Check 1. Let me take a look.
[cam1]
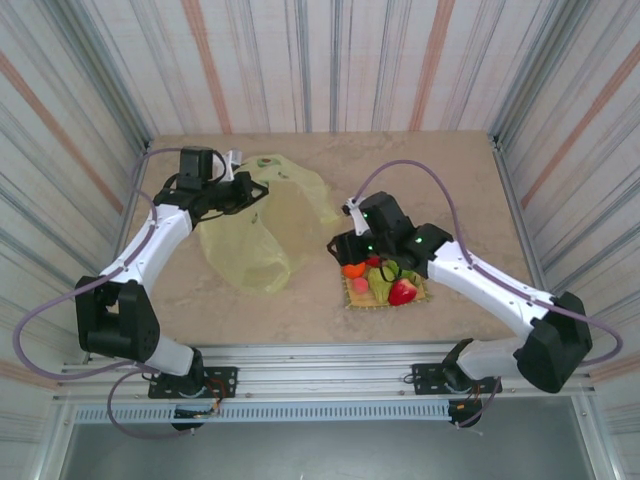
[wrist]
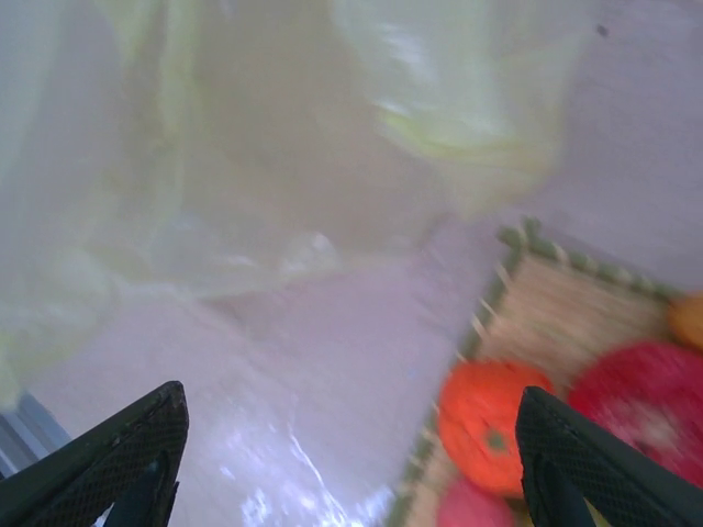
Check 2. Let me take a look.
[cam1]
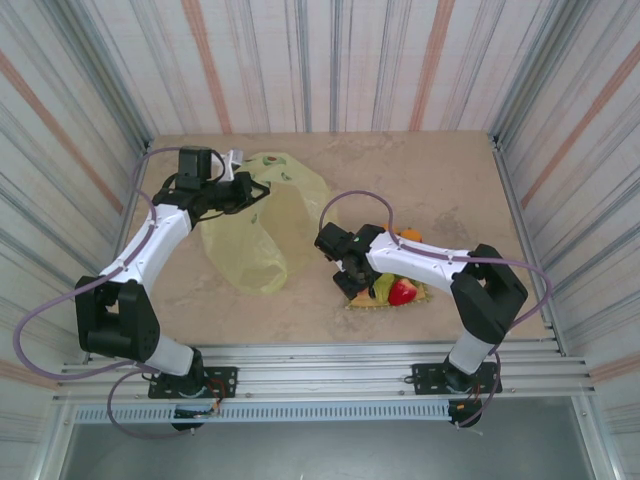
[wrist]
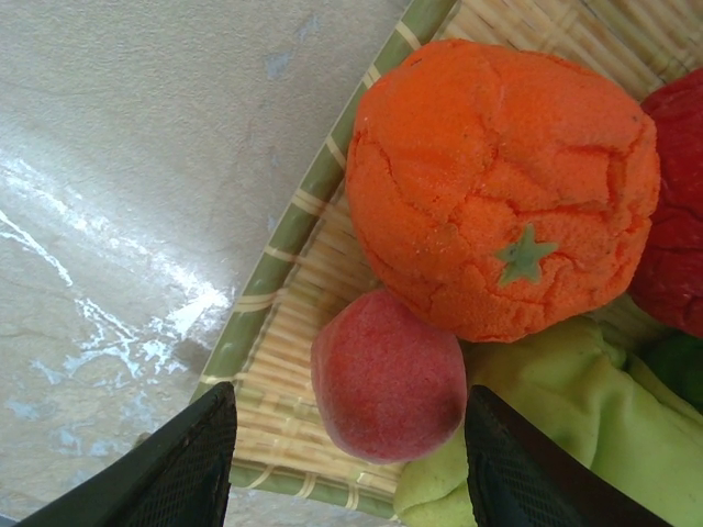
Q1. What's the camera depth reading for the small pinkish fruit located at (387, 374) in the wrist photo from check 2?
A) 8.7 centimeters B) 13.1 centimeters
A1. A)

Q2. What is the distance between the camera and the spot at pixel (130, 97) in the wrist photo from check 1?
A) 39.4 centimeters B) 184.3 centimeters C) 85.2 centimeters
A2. A)

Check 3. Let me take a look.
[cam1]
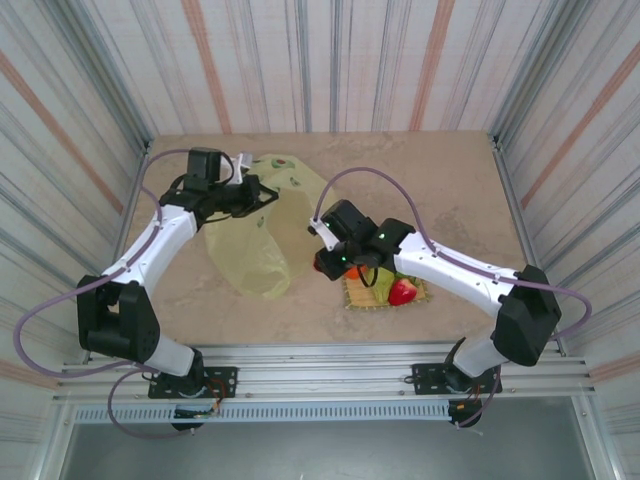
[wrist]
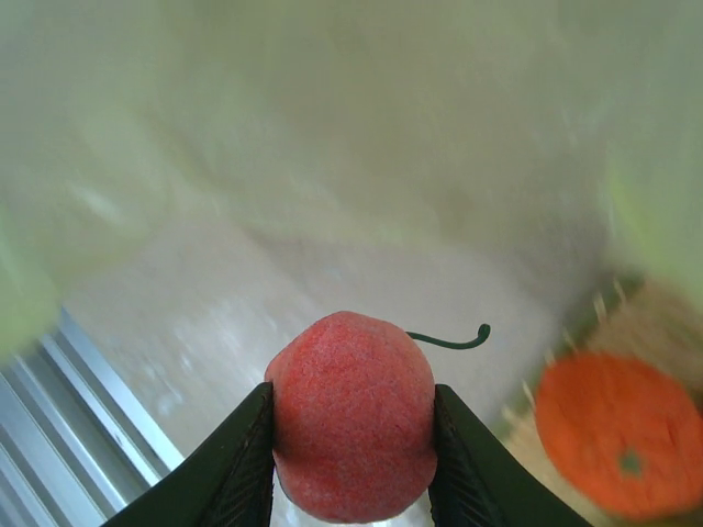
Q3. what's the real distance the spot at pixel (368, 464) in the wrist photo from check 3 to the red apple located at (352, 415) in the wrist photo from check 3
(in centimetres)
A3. 0.9 centimeters

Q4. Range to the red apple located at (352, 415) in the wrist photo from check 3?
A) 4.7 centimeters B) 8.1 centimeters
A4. B)

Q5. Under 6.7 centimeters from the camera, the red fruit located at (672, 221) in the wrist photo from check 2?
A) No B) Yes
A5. A)

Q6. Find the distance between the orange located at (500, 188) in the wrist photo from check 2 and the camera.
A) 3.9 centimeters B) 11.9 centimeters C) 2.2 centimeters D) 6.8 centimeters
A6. D)

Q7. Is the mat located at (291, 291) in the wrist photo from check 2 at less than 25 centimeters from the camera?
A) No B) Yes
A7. B)

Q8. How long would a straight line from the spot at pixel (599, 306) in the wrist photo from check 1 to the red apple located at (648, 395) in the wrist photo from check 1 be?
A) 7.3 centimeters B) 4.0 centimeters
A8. A)

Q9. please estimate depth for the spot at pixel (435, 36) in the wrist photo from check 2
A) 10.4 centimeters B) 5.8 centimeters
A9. A)

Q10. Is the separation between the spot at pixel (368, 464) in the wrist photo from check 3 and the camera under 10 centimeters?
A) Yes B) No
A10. A)

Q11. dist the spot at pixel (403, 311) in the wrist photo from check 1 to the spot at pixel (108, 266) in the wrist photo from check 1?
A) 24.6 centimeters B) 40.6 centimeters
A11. A)

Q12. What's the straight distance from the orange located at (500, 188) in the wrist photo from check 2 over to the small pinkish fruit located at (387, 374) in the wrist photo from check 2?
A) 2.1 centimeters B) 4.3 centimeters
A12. B)

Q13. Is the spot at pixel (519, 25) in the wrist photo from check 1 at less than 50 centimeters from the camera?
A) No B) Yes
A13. B)

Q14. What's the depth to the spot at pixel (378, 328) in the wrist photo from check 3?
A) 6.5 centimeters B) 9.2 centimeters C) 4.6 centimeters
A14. B)

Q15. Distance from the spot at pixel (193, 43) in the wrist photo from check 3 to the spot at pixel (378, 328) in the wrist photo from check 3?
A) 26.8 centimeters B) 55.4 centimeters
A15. A)

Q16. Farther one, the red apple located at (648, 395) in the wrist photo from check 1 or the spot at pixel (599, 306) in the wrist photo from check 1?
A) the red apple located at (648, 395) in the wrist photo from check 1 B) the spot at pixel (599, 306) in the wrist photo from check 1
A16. B)

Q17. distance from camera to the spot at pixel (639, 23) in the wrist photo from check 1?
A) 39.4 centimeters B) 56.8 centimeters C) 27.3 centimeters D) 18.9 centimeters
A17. C)

